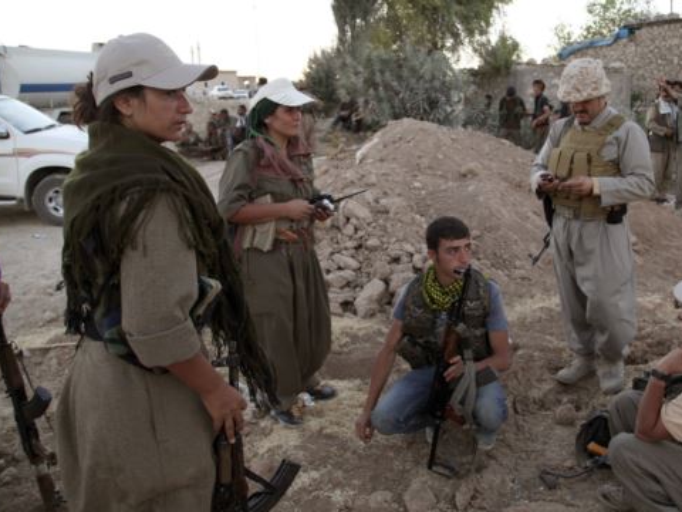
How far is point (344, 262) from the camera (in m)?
5.95
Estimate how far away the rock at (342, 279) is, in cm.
575.0
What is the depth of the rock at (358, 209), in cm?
649.2
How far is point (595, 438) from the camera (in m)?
3.09
